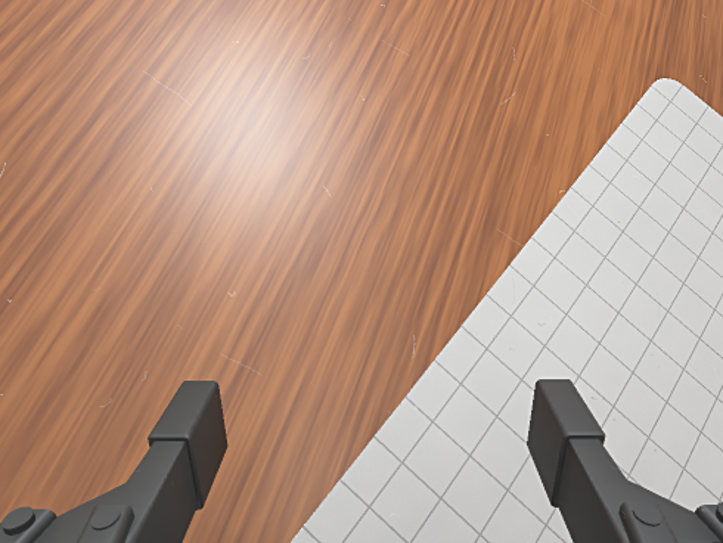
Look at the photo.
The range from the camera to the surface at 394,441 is 18cm.
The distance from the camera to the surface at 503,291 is 20cm.
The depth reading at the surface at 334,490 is 17cm.
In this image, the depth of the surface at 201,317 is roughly 18cm.
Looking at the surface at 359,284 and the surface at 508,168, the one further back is the surface at 508,168.
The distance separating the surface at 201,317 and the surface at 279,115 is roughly 9cm.
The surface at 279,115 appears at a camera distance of 21cm.
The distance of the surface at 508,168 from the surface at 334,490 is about 16cm.
